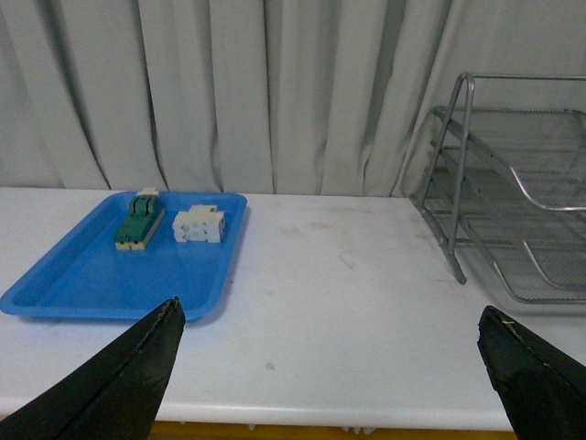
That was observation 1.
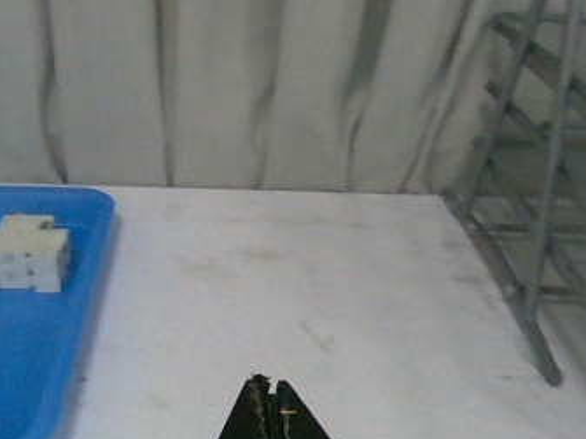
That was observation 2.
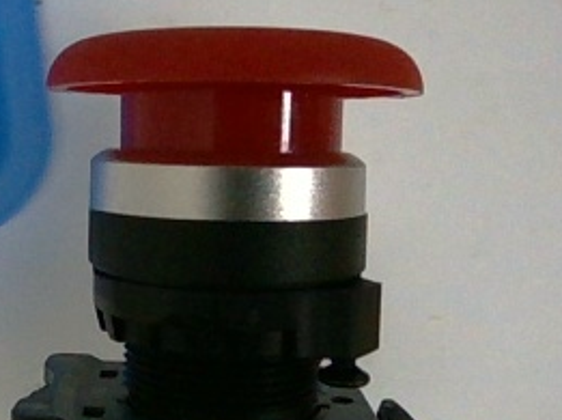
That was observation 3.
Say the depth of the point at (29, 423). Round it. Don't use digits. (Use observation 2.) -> Forty-two centimetres.
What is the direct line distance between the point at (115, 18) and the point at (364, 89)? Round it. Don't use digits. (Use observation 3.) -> Twenty-five centimetres.
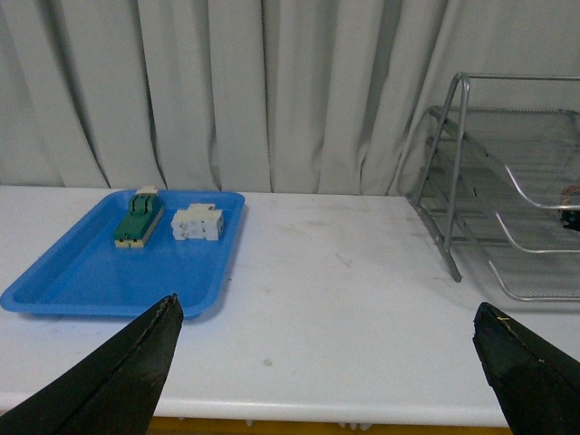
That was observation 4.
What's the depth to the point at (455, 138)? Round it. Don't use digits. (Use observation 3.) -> Thirty-four centimetres.
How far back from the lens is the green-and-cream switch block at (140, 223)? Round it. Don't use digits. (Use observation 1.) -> Sixty centimetres.
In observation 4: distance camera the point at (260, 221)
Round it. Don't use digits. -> Sixty-six centimetres.
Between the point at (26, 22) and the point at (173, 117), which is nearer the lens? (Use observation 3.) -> The point at (173, 117).
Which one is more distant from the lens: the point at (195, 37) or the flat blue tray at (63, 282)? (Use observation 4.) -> The point at (195, 37).
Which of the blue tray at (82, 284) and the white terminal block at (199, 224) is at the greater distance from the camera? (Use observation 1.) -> The white terminal block.
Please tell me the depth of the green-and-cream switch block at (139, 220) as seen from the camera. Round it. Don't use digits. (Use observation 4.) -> Sixty-one centimetres.
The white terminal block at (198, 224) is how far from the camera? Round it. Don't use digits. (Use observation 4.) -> Fifty-nine centimetres.
